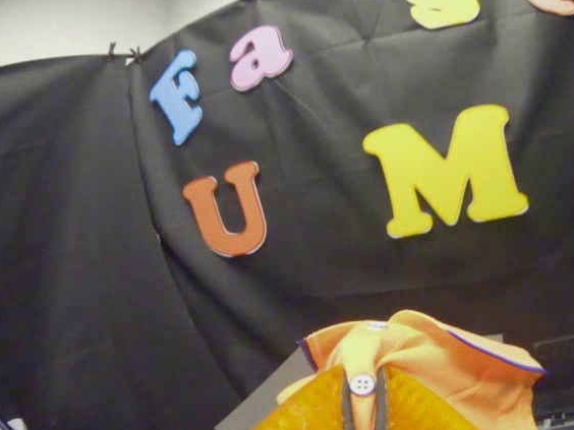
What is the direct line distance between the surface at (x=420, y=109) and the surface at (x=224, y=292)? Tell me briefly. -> distance from the surface at (x=420, y=109) to the surface at (x=224, y=292) is roughly 87.2 centimeters
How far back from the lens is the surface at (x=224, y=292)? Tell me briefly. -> The camera sees the surface at (x=224, y=292) at a depth of 107.1 centimeters.
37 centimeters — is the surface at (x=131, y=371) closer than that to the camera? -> no
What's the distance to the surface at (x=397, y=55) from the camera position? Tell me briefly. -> The camera sees the surface at (x=397, y=55) at a depth of 70.1 centimeters.
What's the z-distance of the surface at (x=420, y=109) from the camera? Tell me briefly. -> Looking through the camera, the surface at (x=420, y=109) is about 70.3 centimeters away.
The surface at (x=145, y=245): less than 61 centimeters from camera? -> no
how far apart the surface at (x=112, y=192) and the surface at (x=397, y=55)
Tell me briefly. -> As the crow flies, the surface at (x=112, y=192) to the surface at (x=397, y=55) is 97.3 centimeters.
